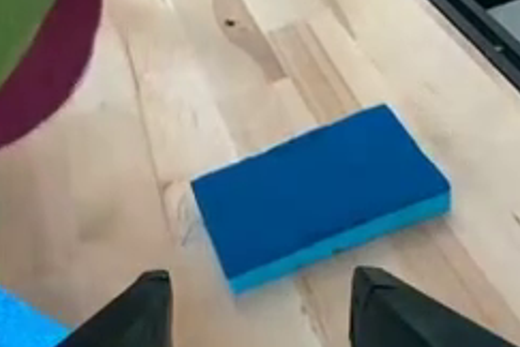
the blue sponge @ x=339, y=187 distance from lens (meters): 0.312
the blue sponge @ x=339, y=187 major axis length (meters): 0.103
